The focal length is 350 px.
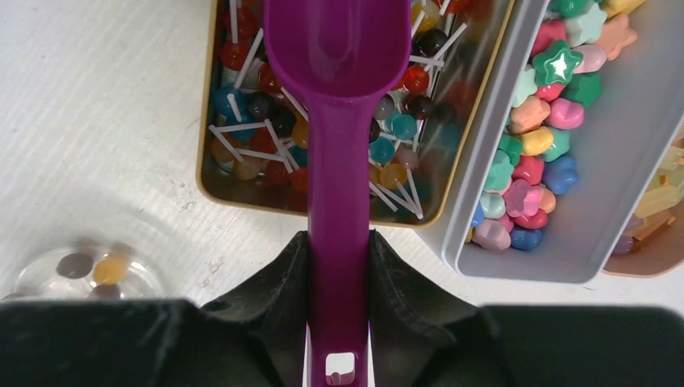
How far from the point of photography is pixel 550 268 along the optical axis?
0.207 metres

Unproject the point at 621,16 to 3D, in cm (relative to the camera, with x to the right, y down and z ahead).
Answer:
(15.4, -9.9, 19.0)

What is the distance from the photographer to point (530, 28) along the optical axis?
13.7 cm

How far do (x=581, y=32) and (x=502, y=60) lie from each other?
0.266 ft

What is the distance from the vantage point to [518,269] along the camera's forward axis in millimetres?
195

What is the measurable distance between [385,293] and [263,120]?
11.5 centimetres

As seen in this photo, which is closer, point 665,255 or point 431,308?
point 431,308

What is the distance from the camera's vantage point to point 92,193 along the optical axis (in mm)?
180

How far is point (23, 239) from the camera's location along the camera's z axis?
181 millimetres

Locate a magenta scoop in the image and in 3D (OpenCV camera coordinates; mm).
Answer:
(339, 161), at (-1, -12, 124)

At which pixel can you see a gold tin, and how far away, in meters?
[206,161], 0.147 meters

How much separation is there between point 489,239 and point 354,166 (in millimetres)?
127

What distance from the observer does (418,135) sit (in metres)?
0.196

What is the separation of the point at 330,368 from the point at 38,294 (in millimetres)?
177

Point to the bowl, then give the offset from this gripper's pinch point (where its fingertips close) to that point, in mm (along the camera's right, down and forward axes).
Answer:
[81, 270], offset (-137, 21, 33)

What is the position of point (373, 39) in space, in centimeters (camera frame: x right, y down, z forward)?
(1.2, -6.1, 13.4)

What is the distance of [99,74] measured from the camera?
0.533ft

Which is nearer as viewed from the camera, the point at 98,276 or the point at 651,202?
the point at 98,276

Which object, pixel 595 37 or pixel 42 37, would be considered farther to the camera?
pixel 595 37

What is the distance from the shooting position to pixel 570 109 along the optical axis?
0.654 feet

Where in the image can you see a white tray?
(476,234)
